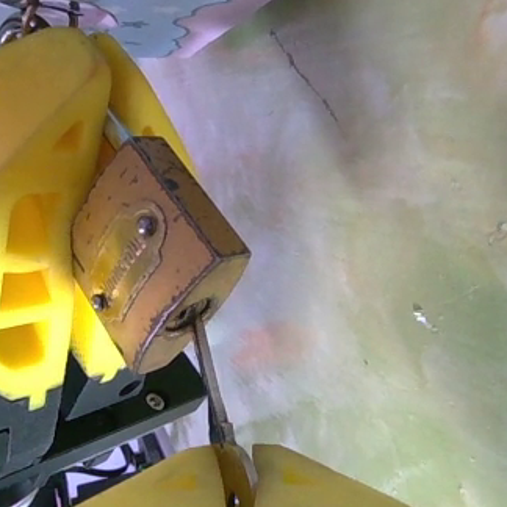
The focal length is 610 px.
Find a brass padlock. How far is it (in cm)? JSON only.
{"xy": [160, 257], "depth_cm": 9.0}
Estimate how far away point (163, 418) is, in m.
0.153
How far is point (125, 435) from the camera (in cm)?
14.5
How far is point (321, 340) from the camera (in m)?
0.145
